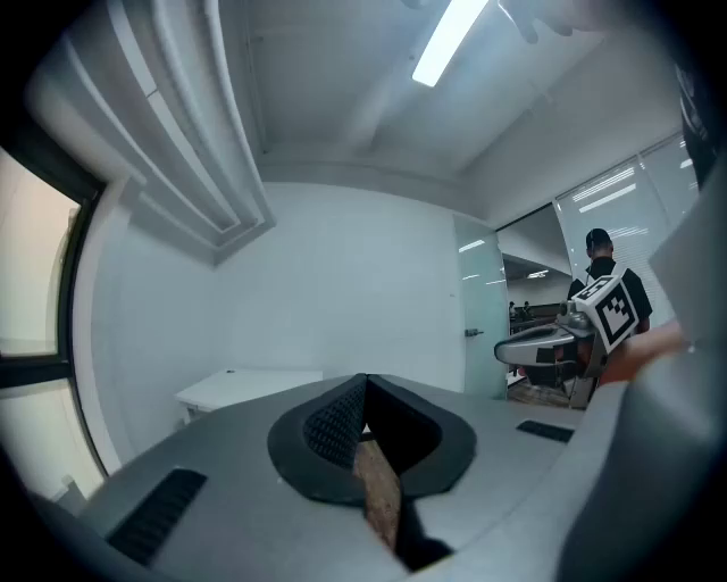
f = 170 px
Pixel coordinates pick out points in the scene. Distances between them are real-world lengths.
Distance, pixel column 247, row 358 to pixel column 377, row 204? 6.3 ft
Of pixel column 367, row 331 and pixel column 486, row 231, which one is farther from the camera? pixel column 486, row 231
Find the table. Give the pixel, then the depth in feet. column 243, row 387, 2.7 ft
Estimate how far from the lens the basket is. basket not visible
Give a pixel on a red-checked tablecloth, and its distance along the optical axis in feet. can't see any red-checked tablecloth
